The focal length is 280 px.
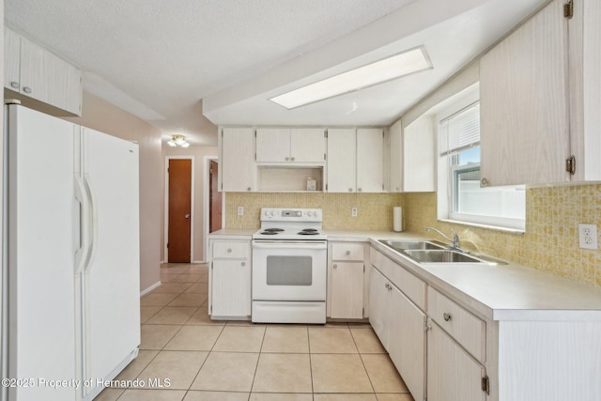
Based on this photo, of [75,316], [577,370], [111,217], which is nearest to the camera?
[577,370]

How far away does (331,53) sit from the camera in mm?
1762

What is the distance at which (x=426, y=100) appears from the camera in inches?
87.7

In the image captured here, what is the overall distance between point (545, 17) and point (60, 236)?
243 centimetres

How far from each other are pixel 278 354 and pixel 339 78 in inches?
85.6

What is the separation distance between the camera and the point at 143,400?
67.8 inches

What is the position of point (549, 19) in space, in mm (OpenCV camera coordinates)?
(982, -714, 1091)

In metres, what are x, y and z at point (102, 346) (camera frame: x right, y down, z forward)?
(-1.23, 0.91, 1.73)

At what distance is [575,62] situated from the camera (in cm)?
101

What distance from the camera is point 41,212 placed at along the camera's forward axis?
1.33m

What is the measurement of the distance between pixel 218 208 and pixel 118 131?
2846 mm

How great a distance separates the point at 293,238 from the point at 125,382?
5.43 feet

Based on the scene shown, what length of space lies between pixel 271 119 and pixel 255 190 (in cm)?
79

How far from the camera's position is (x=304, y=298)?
2.72 meters

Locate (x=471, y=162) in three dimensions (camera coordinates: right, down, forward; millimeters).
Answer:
(1338, -293, 2162)

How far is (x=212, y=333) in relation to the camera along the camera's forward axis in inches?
101

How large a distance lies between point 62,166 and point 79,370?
3.72 feet

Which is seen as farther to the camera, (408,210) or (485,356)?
(408,210)

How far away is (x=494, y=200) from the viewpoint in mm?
1938

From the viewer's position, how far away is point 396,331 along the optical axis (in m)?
1.93

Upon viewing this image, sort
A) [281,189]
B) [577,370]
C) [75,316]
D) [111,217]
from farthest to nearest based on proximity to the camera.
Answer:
[281,189] > [111,217] > [75,316] > [577,370]

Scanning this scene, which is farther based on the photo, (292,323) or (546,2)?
(292,323)

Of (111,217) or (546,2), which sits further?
(111,217)
